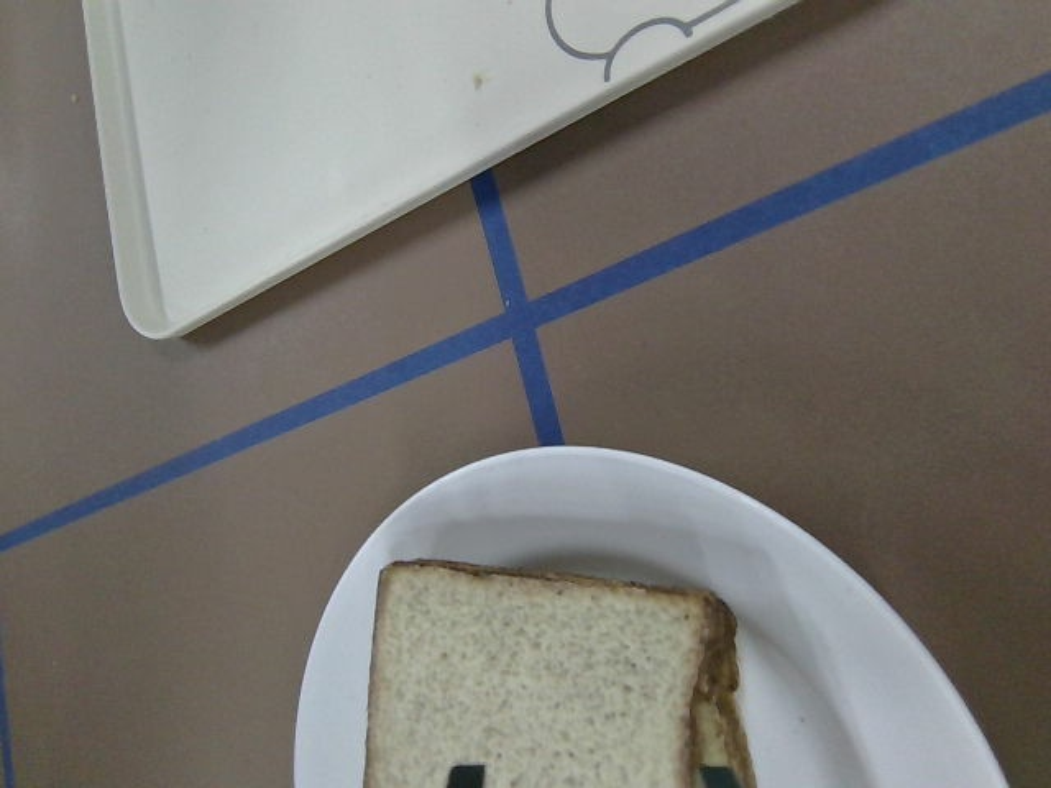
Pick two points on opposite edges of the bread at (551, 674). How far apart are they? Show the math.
Actual span ≈ 11.2 cm
Edge pixels: (371, 674), (738, 674)
Span in pixels = 738 − 371 = 367 px
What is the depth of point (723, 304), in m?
0.238
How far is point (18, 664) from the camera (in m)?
0.438
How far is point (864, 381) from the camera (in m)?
0.215
